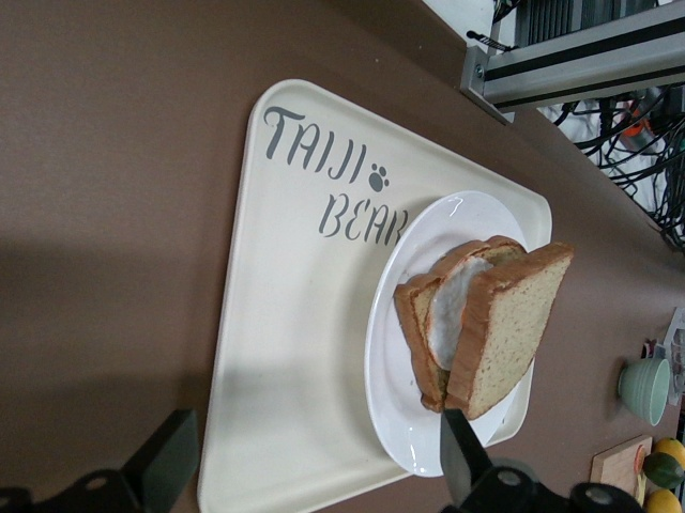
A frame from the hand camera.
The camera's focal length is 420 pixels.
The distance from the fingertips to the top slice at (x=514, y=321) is 19.0 centimetres.
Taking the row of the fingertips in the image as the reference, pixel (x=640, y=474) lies below it.
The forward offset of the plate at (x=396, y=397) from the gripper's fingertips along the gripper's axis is 15.7 centimetres.
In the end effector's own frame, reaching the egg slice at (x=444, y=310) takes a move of 8.4 centimetres to the right, 1.2 centimetres up and 14.8 centimetres forward.
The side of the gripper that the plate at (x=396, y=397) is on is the right.
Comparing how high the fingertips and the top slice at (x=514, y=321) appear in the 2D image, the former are lower.
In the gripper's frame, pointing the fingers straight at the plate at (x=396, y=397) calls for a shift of 5.0 centimetres to the right and 5.9 centimetres down.
